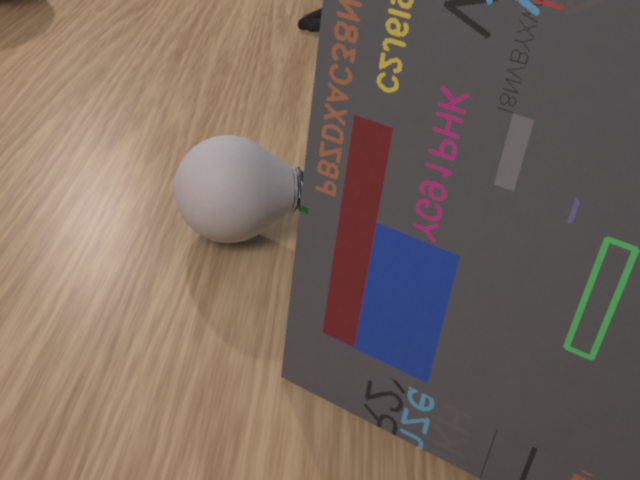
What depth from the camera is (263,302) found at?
0.211 meters

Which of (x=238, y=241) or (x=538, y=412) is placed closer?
(x=538, y=412)

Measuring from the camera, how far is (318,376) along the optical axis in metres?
0.180

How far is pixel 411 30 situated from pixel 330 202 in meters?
0.040

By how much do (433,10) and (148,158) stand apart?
163mm

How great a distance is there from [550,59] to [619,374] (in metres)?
0.058

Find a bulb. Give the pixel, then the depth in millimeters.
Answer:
(235, 188), 212 millimeters

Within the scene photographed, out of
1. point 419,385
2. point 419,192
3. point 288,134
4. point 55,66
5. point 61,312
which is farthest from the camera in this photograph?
point 55,66

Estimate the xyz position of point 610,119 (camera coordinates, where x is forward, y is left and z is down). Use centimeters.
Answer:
(12.0, -4.5, -1.9)

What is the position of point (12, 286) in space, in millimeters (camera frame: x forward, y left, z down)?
(205, 81, 12)

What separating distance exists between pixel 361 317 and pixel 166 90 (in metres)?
0.186

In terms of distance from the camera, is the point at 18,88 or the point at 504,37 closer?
the point at 504,37

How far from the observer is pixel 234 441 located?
0.170 metres

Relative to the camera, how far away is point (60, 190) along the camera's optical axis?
9.69 inches

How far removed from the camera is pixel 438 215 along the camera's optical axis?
0.143 m

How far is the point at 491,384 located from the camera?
0.507 ft

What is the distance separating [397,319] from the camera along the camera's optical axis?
160mm

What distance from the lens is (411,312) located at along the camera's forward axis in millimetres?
157
